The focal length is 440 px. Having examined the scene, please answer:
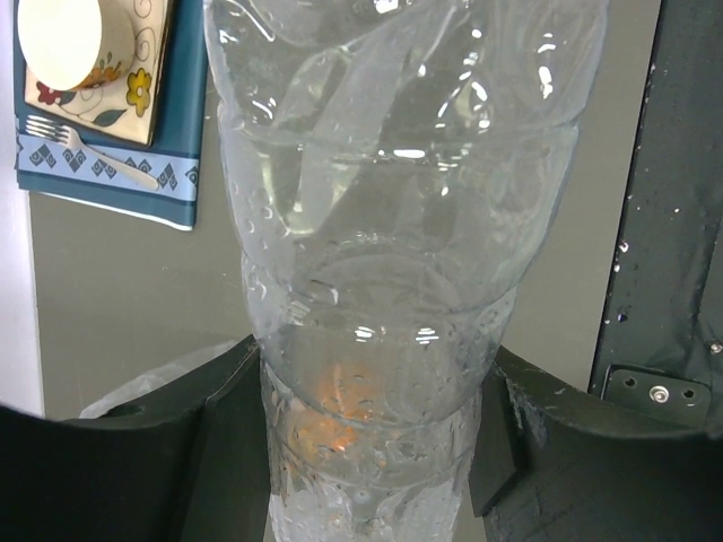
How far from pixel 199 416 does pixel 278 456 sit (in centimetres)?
4.0

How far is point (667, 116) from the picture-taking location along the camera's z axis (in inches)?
12.57

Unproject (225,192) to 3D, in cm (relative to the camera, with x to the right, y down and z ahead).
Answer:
(-15.2, -8.5, 47.2)

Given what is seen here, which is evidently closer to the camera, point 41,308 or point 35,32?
point 35,32

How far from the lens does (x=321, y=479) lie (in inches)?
3.80

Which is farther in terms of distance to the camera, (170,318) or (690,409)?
(170,318)

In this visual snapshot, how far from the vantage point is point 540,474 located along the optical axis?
7.5 cm

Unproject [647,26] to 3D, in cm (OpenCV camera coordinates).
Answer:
(20.3, -17.8, 31.6)

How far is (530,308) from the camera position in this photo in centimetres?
37.8

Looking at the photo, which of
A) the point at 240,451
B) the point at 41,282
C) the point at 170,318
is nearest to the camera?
the point at 240,451

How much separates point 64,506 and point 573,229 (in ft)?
1.225

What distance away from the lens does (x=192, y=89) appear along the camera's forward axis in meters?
0.457

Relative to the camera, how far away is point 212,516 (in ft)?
0.254

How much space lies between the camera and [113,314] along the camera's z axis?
56.6cm

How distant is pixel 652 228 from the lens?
333 millimetres

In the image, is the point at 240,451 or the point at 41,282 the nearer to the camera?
the point at 240,451

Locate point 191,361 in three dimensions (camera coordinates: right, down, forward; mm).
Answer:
(-211, 108, 527)

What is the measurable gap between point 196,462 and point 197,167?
1.496 ft

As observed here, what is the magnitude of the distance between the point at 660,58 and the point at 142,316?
0.584 m

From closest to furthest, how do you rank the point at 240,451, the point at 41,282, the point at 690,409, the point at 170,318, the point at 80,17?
the point at 240,451 → the point at 690,409 → the point at 80,17 → the point at 170,318 → the point at 41,282

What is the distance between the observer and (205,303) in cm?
50.7

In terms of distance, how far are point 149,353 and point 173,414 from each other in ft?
1.801

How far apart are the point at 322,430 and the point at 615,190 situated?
333 mm
